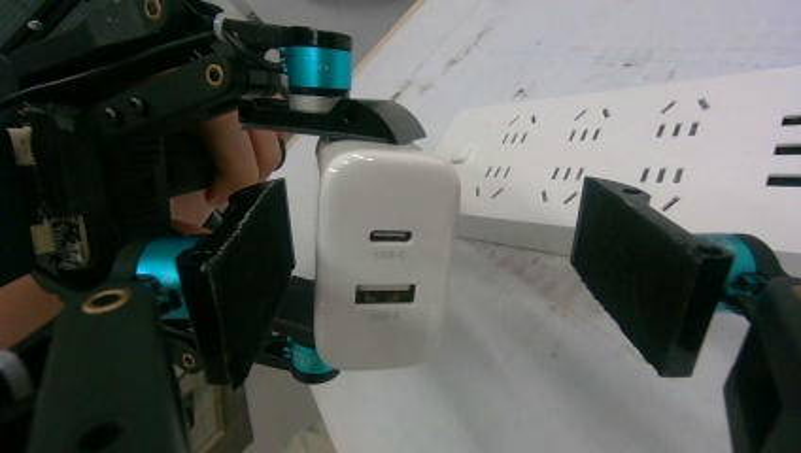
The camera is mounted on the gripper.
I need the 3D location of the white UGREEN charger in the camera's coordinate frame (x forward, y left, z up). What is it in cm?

[7.1, 0.2, 0.2]

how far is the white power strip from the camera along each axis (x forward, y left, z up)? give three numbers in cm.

[17.2, -12.5, 3.6]

